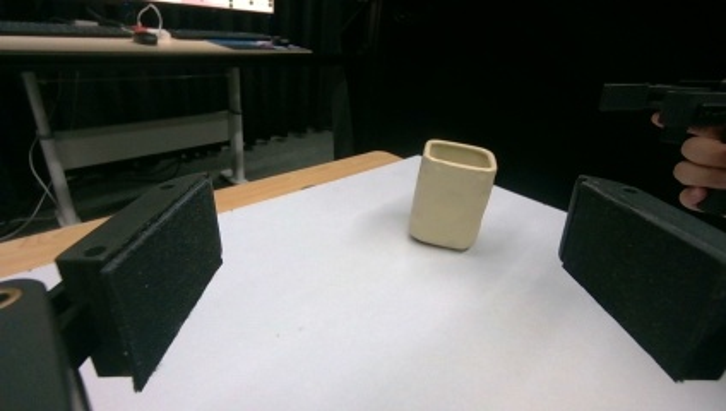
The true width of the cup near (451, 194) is eight centimetres.
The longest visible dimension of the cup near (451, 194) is thirteen centimetres.
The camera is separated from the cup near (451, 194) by forty-one centimetres.
